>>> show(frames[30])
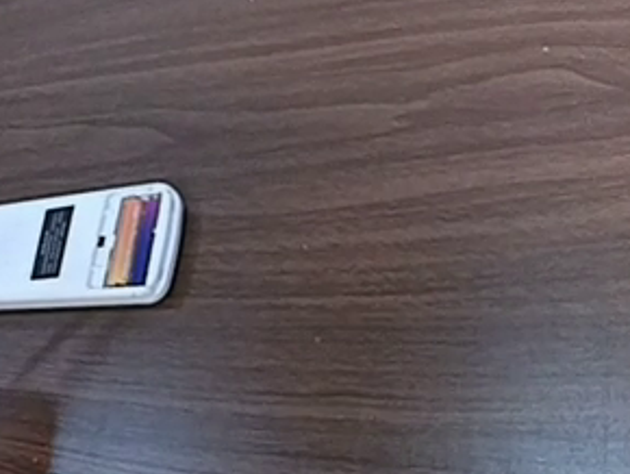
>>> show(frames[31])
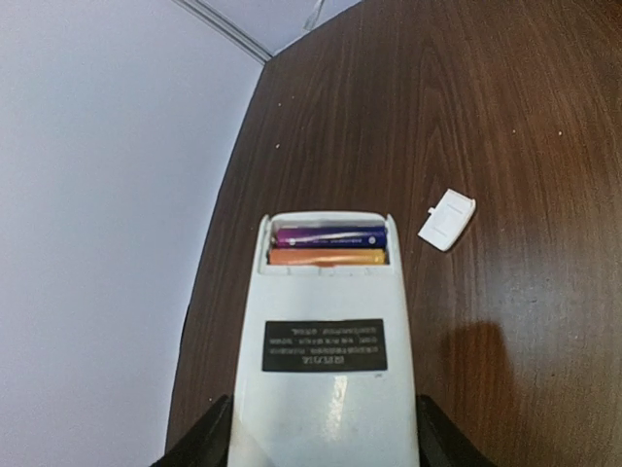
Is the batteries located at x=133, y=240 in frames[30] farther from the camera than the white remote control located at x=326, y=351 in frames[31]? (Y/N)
Y
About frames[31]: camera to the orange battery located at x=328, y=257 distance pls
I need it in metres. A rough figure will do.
0.12m
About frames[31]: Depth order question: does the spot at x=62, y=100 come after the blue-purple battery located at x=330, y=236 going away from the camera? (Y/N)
Y
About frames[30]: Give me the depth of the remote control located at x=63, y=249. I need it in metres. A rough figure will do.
0.32m
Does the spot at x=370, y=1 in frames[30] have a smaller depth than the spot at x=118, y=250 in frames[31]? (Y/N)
Y
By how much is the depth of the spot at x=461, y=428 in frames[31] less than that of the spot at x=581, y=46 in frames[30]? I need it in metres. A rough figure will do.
0.11m
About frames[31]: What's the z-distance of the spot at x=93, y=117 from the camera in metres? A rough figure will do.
0.46m
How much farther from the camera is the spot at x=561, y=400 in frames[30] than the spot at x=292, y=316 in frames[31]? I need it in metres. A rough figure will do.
0.14m
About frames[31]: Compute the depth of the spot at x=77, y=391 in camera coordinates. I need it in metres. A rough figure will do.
0.39m
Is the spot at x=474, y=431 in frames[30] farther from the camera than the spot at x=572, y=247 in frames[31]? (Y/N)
Y
